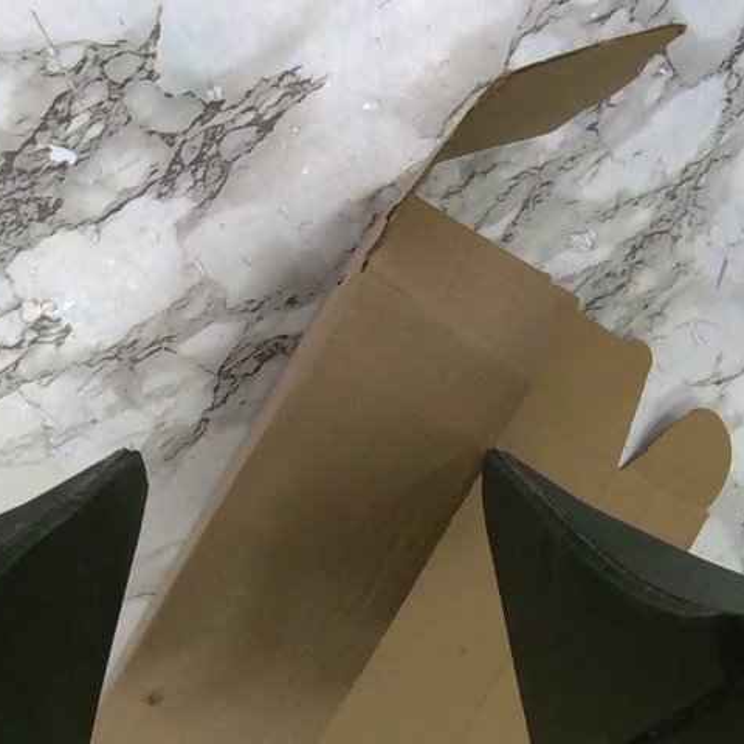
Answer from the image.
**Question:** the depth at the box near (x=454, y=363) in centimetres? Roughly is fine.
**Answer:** roughly 15 centimeters

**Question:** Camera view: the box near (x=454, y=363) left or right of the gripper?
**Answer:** right

